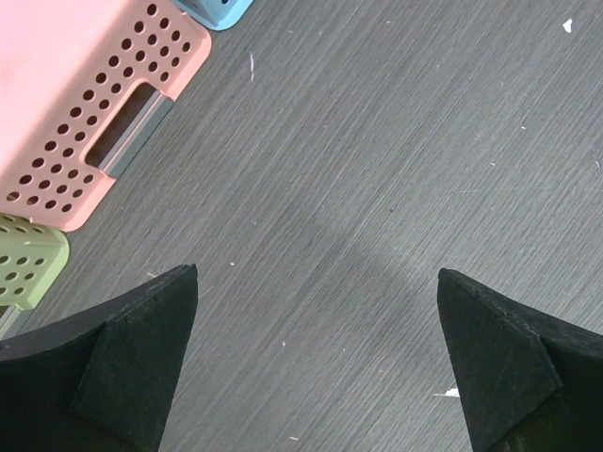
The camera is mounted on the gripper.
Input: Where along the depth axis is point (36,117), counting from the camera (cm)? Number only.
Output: 27.3
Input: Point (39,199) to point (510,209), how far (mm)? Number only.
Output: 344
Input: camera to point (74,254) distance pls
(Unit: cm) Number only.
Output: 34.8
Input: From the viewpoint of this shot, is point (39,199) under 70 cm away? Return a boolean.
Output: true
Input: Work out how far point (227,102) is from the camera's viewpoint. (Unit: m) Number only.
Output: 0.334
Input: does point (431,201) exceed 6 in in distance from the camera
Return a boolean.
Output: true
